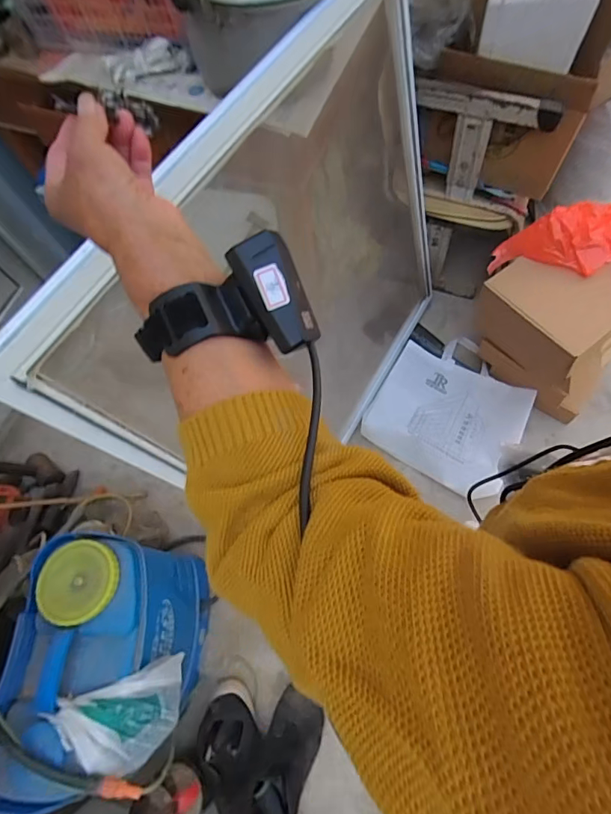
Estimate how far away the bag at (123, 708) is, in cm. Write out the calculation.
Edge pixels: (48, 722), (182, 667)
True size ≈ 22.9 cm
Apparent size = √((182 − 48)² + (722 − 667)²) = 145 px
Focal length ≈ 450 px
Depth = focal length × true size ÷ apparent size = 450 × 22.9 ÷ 145 = 71.1 cm
